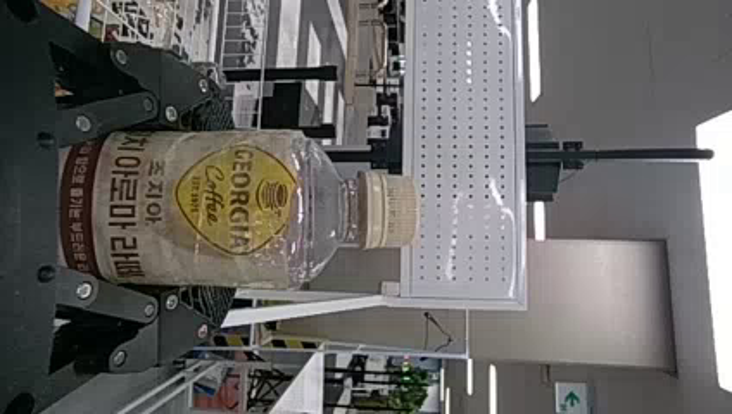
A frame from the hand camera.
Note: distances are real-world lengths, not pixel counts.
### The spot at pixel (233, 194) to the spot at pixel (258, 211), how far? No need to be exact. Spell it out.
One centimetre

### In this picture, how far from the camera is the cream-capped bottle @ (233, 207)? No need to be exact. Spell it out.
Eleven centimetres

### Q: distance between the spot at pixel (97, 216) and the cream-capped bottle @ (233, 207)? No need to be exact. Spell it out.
Four centimetres

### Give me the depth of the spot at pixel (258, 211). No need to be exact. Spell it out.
Eleven centimetres

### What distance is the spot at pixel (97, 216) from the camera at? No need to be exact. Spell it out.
Eleven centimetres

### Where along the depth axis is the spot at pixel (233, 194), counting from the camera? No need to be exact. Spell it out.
Eleven centimetres

